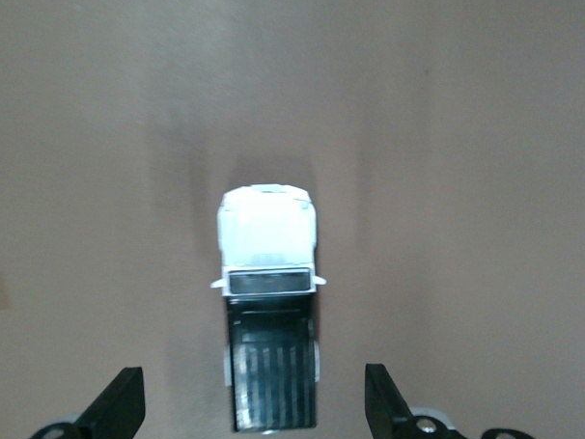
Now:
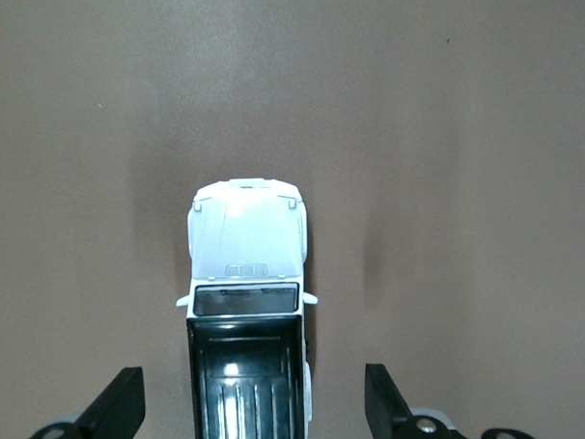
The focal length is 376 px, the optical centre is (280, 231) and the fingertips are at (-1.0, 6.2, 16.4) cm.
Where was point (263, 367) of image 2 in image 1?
[284, 333]
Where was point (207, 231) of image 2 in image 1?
[236, 227]
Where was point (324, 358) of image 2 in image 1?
[327, 333]
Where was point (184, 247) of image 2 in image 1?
[211, 240]
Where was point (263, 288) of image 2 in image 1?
[281, 273]
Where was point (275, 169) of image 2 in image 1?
[283, 172]
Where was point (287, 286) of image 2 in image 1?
[300, 270]
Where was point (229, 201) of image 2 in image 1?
[254, 203]
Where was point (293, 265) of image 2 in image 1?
[306, 254]
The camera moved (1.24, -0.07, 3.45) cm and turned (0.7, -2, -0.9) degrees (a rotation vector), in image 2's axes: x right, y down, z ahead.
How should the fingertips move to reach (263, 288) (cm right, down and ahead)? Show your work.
Same point in image 1: (281, 273)
Lens distortion: small
Corrected for the turn = (281, 273) rotated by (-0.7, 2, 0.9) degrees = (293, 278)
Parallax in x = 293 - 263 = 30 px
Pixels from centre = 293 - 280 = 13 px
Depth = (focal length * move right - pixels from centre * move ahead) / parallax = (376 * 1.24 - 13 * 3.45) / 30 = (466.24 - 44.85) / 30 = 421.39 / 30 = 14.0 cm
Right of the camera = (x - centre x) * depth / focal length = (263 - 280) * 14.0 / 376 = -0.6 cm
Down from the camera = (y - centre y) * depth / focal length = (288 - 231) * 14.0 / 376 = 2.1 cm
From the fingertips = (right, down, depth) - fingertips = (-0.6, 2.1, 14.0) - (-1.0, 6.2, 16.4) = (0.4, -4.1, -2.4) cm
Between the fingers? no
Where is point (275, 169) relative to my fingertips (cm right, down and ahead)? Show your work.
Same point in image 1: (283, 172)
Lens distortion: small
Corrected for the turn = (283, 172) rotated by (-0.7, 2, 0.9) degrees = (297, 177)
Parallax in x = 297 - 275 = 22 px
Pixels from centre = 297 - 280 = 17 px
Depth = (focal length * move right - pixels from centre * move ahead) / parallax = (376 * 1.24 - 17 * 3.45) / 22 = (466.24 - 58.65) / 22 = 407.59 / 22 = 18.5 cm
Right of the camera = (x - centre x) * depth / focal length = (275 - 280) * 18.5 / 376 = -0.2 cm
Down from the camera = (y - centre y) * depth / focal length = (169 - 231) * 18.5 / 376 = -3.1 cm
From the fingertips = (right, down, depth) - fingertips = (-0.2, -3.1, 18.5) - (-1.0, 6.2, 16.4) = (0.8, -9.3, 2.1) cm
Between the fingers? no
